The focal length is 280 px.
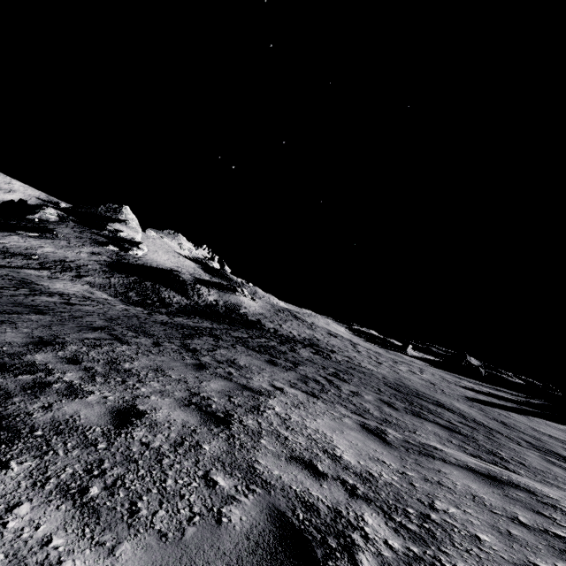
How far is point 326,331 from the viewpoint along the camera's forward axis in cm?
4400

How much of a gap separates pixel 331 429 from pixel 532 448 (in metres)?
8.16

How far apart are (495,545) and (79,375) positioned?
5.05m

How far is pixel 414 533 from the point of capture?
221 cm

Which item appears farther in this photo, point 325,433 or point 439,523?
point 325,433

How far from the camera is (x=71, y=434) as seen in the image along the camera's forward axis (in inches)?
95.4

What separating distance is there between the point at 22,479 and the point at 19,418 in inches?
41.1

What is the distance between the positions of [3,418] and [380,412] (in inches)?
292

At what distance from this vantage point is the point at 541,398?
47.1 m

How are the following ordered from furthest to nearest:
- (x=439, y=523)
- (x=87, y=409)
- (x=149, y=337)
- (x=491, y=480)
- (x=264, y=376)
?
(x=149, y=337)
(x=264, y=376)
(x=491, y=480)
(x=87, y=409)
(x=439, y=523)

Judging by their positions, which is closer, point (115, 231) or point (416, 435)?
point (416, 435)

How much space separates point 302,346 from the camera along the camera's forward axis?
2073 centimetres

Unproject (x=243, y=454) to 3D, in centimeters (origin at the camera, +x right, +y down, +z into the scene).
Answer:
(-39, 169, 279)

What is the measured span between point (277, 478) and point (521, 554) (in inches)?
77.4

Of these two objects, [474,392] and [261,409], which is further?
[474,392]

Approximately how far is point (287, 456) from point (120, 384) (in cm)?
274

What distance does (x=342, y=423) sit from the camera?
5.26 m

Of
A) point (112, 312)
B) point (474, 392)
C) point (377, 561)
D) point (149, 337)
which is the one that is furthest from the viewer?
point (474, 392)

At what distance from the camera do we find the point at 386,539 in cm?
205

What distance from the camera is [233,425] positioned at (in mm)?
3508

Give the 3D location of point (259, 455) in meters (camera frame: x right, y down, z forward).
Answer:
(-0.23, 1.73, 2.84)

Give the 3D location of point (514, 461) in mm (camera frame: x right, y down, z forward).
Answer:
(5117, 3943, 6262)

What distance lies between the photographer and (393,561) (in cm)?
183
